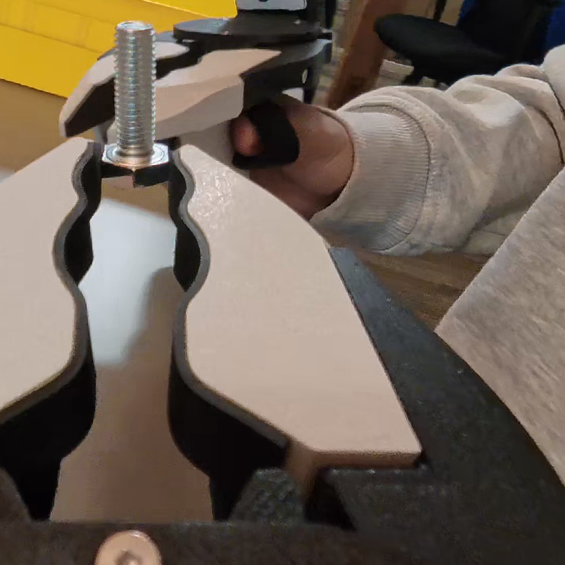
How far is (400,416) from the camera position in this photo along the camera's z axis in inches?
3.01

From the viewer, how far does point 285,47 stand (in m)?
0.238

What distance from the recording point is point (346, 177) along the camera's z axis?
0.313 metres

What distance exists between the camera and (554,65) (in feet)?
1.308

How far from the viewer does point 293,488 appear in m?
0.066

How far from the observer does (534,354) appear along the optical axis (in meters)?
0.253

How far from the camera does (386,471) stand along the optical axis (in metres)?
0.071
